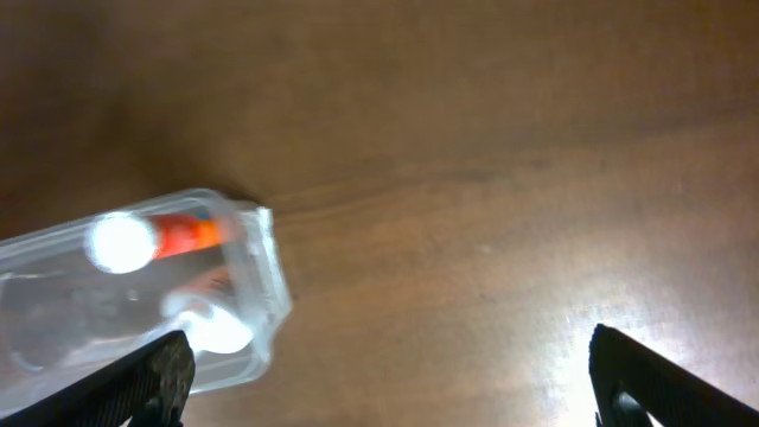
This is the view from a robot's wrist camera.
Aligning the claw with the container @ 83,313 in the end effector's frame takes 28.6 cm to the left and 17.3 cm down.
